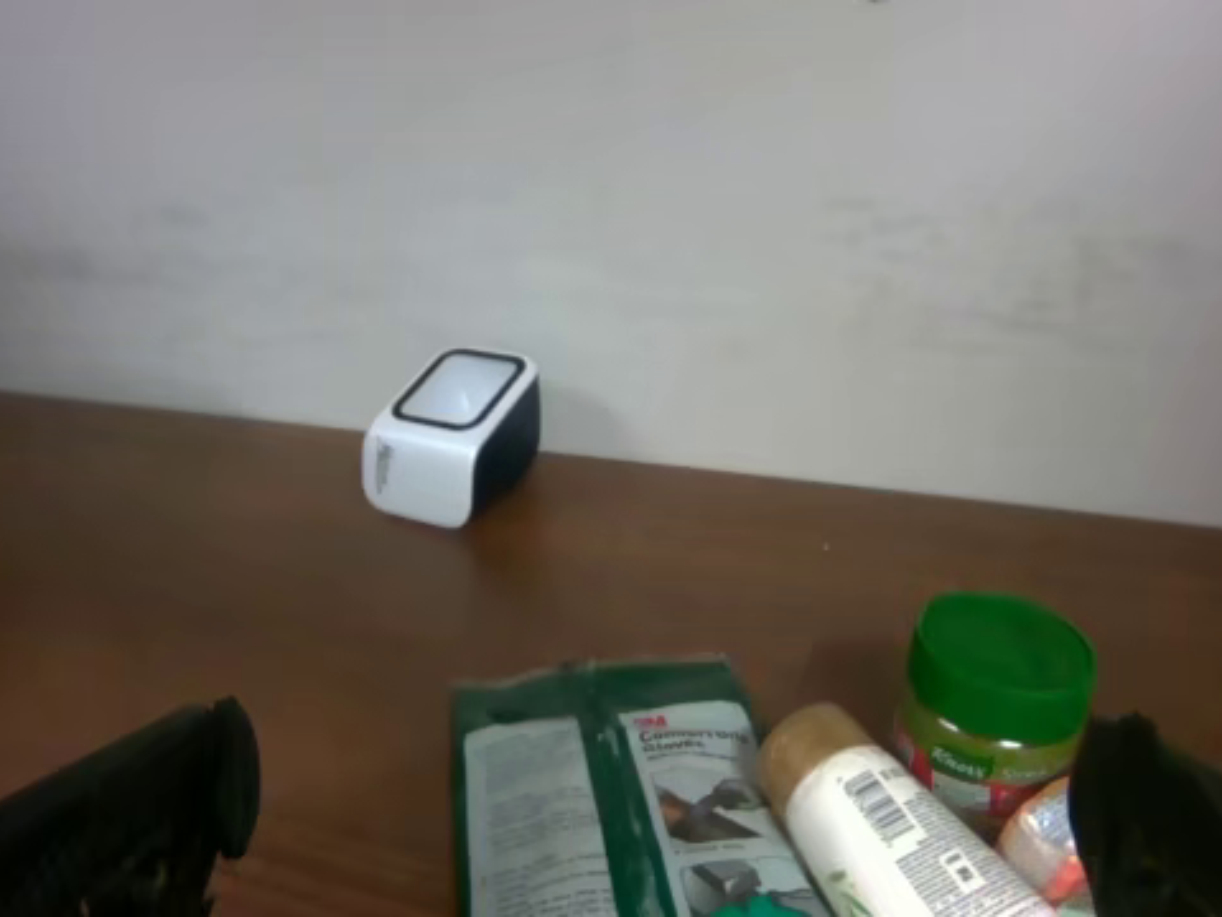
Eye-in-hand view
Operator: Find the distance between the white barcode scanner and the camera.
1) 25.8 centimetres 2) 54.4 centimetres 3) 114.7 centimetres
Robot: 2
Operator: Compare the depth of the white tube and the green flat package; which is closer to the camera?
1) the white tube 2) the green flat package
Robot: 1
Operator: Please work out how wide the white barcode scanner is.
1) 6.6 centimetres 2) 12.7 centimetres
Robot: 2
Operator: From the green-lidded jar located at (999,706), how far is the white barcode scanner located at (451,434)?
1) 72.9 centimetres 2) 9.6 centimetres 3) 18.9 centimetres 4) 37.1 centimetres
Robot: 4
